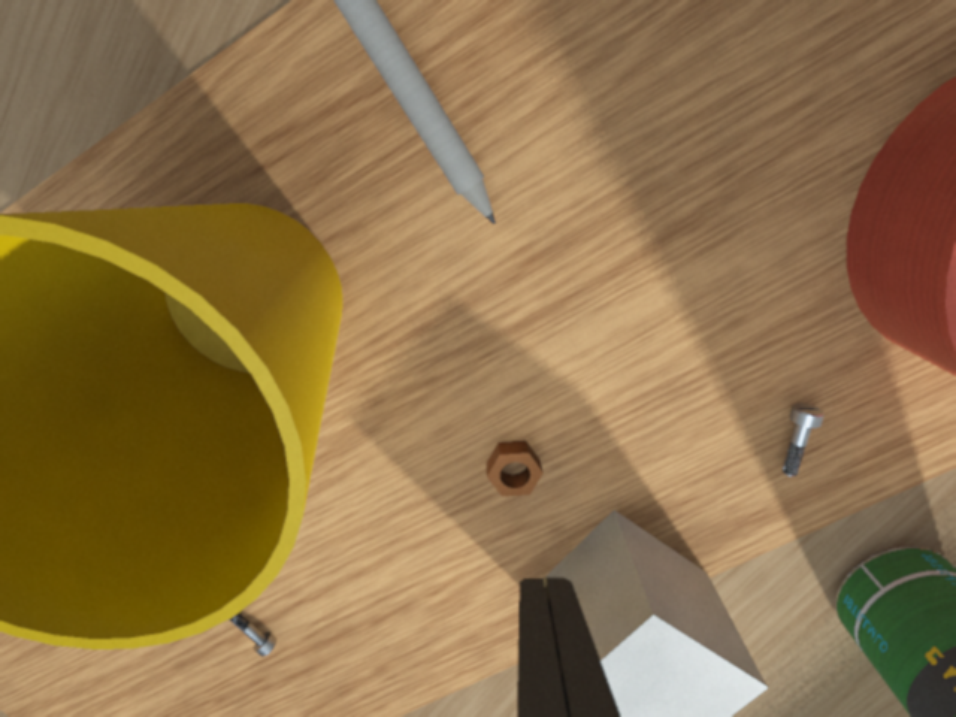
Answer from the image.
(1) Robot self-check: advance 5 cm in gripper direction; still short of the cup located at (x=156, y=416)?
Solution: yes
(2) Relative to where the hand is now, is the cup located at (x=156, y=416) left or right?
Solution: Left, that's it.
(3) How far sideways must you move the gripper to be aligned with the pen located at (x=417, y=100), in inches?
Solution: Around 1.2 in to the left.
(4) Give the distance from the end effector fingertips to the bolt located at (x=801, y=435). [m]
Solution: That's about 0.161 m.
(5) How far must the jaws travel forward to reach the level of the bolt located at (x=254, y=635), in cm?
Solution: That'd be 10.9 cm.
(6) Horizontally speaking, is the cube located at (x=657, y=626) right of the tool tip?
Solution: yes
